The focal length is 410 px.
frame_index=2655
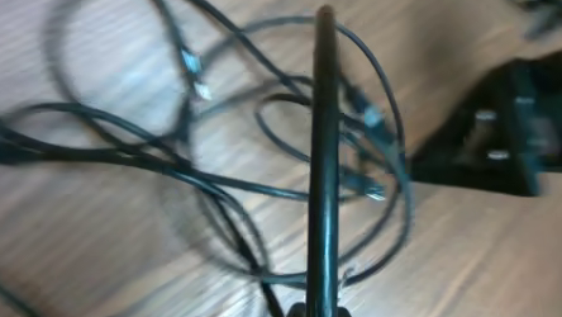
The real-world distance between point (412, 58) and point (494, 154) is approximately 14 cm.
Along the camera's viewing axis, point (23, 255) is 24 cm out.
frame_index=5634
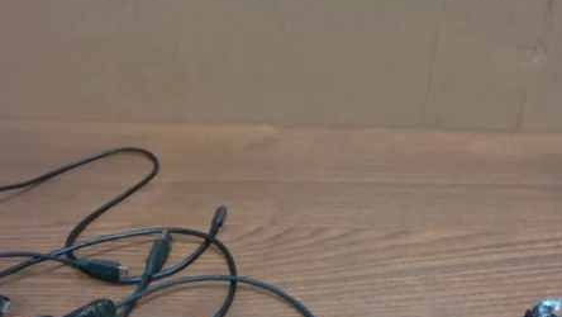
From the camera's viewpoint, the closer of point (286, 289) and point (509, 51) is point (286, 289).
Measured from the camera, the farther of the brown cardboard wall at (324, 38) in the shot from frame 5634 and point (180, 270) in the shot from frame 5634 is the brown cardboard wall at (324, 38) in the shot from frame 5634.
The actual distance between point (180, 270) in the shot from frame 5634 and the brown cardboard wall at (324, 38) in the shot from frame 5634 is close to 37 cm.
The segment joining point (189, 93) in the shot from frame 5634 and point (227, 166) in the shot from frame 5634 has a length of 17 cm.
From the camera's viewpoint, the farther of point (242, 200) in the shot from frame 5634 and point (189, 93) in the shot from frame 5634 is point (189, 93) in the shot from frame 5634.
